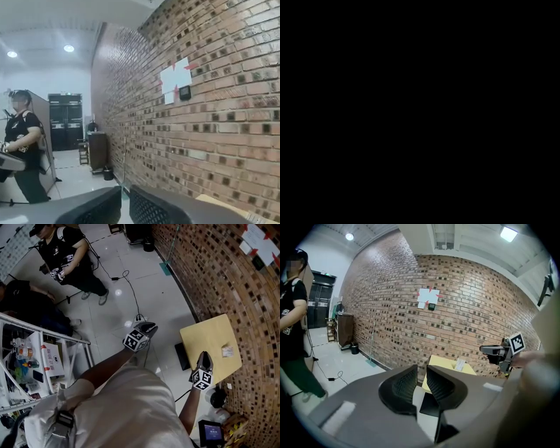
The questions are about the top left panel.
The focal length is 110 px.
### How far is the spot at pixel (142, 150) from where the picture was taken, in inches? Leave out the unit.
47.0

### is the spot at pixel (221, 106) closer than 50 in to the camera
Yes.

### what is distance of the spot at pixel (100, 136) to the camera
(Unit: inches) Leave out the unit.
92.7

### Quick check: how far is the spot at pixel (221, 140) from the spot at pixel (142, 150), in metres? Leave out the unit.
0.850

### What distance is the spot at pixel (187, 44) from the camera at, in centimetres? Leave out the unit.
73.8

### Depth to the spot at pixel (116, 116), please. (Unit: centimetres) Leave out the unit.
198.2

